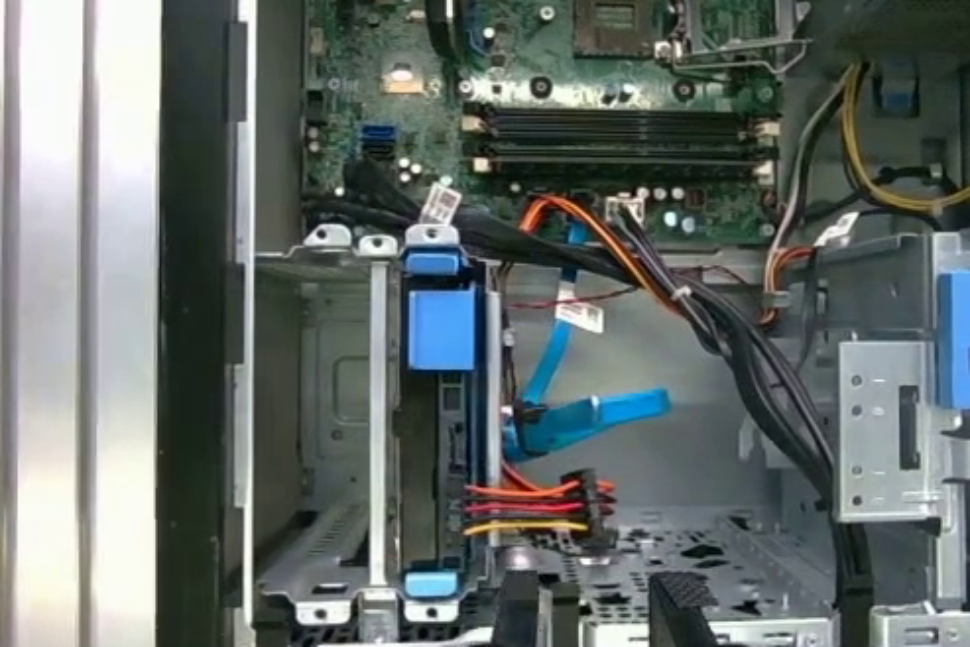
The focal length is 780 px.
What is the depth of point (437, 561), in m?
0.26
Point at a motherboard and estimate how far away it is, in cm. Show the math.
Pixel: (555, 8)
Endpoints: (310, 26), (794, 36)
Span in the image = sqrt((794 - 310)^2 + (36 - 26)^2) = 484 px
Actual span ≈ 24.4 cm
Depth = focal length * actual span / span in the image = 780 * 24.4 / 484 = 39.3 cm
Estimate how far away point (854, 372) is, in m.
0.26
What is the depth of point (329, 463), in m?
0.41
